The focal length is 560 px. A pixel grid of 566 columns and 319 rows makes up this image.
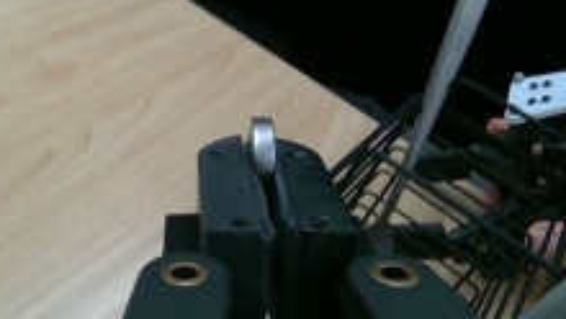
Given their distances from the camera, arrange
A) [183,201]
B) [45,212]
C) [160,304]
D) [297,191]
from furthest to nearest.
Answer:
[183,201] > [45,212] > [297,191] > [160,304]

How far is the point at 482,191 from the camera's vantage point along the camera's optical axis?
425 millimetres

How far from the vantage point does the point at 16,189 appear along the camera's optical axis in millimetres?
307

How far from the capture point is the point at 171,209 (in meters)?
0.339

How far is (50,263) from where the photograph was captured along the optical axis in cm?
28.2

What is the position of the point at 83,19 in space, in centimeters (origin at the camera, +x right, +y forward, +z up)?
(-16.8, 45.2, 11.8)

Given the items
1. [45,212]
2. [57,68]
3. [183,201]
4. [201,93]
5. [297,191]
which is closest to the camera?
[297,191]

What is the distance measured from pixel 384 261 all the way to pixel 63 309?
234mm

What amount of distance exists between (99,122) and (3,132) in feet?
0.207

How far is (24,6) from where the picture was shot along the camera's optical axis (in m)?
0.437

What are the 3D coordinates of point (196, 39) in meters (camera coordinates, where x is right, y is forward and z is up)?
(-0.077, 0.486, 0.105)

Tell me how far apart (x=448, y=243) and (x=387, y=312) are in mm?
288

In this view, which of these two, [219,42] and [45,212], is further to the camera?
[219,42]

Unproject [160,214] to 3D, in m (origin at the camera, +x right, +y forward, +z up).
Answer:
(-0.075, 0.333, -0.034)

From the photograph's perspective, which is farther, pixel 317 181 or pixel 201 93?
pixel 201 93

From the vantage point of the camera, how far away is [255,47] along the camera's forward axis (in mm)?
510

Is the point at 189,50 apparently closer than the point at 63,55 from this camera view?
No

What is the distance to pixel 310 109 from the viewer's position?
1.538 feet

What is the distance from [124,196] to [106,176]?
0.78 inches

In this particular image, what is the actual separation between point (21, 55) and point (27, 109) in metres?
0.062

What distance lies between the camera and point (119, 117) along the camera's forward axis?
382 mm

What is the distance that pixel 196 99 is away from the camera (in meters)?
0.426
